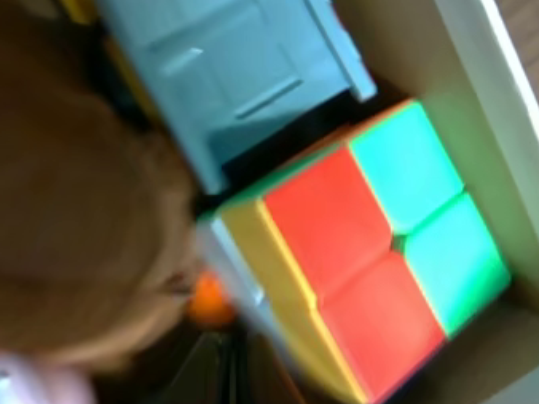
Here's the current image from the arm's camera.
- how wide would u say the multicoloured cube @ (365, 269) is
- 5.4 cm
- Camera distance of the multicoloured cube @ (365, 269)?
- 10.7 cm
